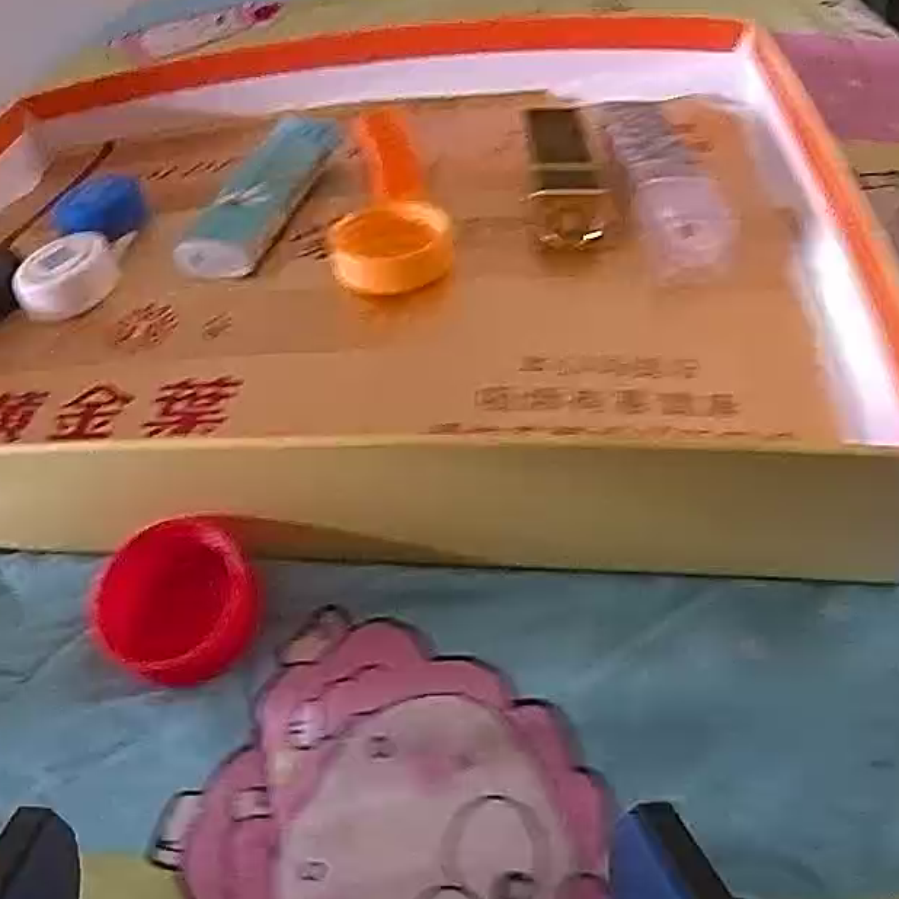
- Hey, how wide's the red cap? Answer in mm. Answer in a sentence.
- A gripper closing on the red cap needs an opening of about 31 millimetres.
- Depth estimate for the red cap, please. Answer in mm. Answer in a sentence.
- Measured from the camera, the red cap is 167 millimetres away.
